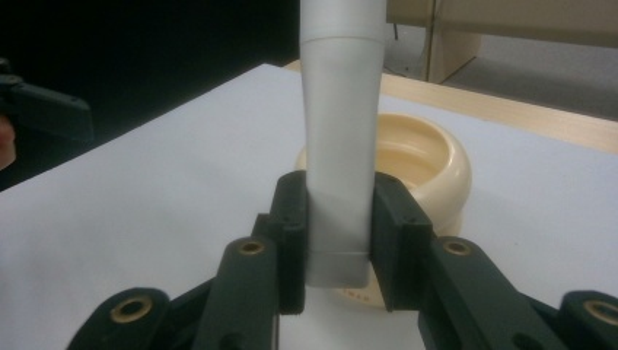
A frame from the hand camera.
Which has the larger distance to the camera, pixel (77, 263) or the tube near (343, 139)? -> Pixel (77, 263)
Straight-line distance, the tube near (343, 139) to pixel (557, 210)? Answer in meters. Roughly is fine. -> 0.25 m
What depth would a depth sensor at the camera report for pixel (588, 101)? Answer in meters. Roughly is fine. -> 1.48 m
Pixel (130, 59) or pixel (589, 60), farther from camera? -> Pixel (589, 60)
